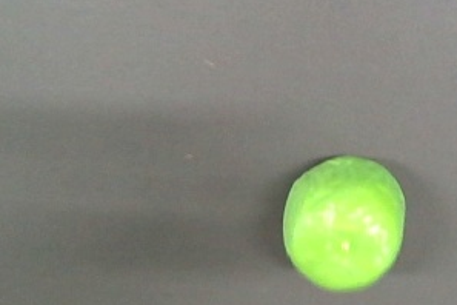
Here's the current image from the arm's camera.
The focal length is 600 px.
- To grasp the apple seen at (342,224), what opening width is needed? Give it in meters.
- About 0.069m across.
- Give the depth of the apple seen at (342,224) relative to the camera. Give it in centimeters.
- 32.1cm or so.
